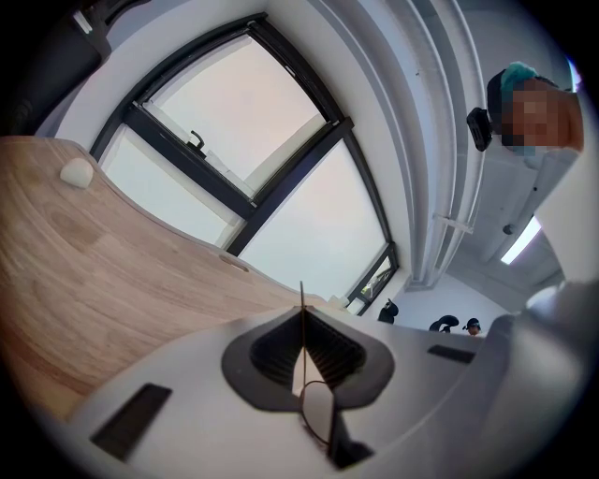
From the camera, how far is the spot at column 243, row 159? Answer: 65.0 centimetres
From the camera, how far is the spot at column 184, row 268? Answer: 23.6 centimetres
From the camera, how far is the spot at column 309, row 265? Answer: 119.6 centimetres
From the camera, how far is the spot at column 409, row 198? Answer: 104.1 centimetres
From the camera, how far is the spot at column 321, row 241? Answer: 116.5 centimetres
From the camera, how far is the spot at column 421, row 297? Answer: 260.6 centimetres
